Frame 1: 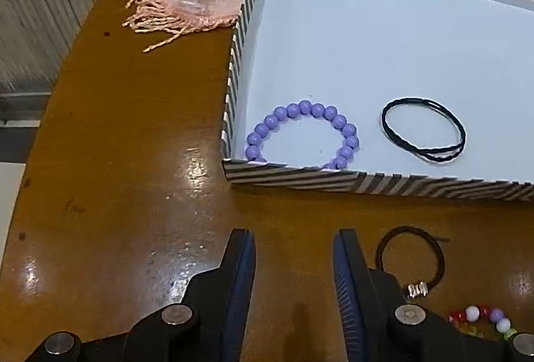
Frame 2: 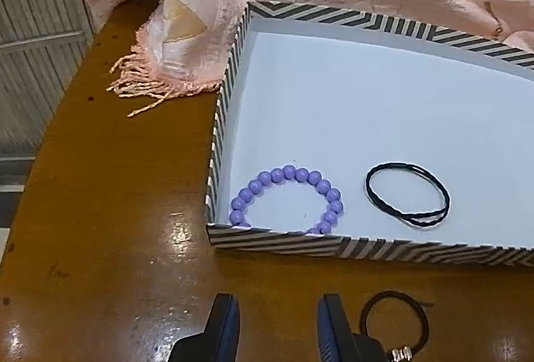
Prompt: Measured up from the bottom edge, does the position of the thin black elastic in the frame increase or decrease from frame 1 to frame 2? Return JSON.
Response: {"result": "decrease"}

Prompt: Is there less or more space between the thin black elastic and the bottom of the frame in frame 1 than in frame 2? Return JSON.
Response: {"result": "more"}

